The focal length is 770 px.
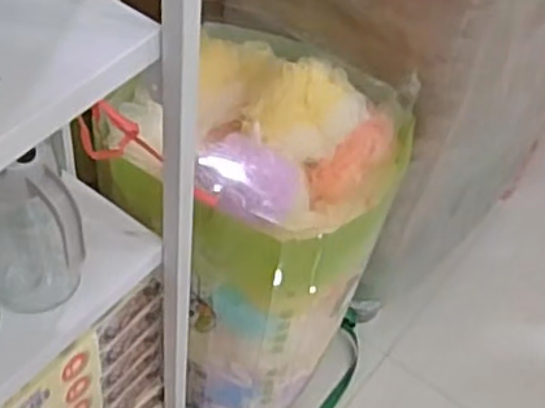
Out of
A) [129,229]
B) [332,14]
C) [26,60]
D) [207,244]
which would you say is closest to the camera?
[26,60]

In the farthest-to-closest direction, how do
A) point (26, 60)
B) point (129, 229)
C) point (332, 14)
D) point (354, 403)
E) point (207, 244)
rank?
point (354, 403), point (332, 14), point (207, 244), point (129, 229), point (26, 60)

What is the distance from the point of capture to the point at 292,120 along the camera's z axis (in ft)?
2.656

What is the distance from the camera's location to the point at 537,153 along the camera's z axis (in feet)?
4.214

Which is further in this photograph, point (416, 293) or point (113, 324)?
point (416, 293)

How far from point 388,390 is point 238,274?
17.52 inches

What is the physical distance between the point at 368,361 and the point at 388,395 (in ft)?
0.196

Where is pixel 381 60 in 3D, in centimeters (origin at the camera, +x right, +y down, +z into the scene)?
(12.0, -15.8, 87.2)

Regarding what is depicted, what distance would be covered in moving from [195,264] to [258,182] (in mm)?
124

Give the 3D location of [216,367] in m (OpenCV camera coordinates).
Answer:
(-0.068, 0.199, 0.935)

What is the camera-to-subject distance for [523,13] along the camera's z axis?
832 millimetres

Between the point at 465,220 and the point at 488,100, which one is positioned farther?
the point at 465,220

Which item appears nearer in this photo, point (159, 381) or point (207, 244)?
point (207, 244)

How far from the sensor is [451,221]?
1144mm

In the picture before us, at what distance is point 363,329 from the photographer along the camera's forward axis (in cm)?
119.3

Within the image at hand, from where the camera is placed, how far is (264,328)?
2.742ft

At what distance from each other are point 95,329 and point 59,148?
0.181 m

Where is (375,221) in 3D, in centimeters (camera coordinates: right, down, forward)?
(10.7, 1.9, 82.4)

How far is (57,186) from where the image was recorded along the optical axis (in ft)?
1.851

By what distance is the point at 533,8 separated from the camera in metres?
0.847

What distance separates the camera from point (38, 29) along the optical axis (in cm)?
52.8

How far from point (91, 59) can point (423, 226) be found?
666mm

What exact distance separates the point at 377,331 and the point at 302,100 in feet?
1.694
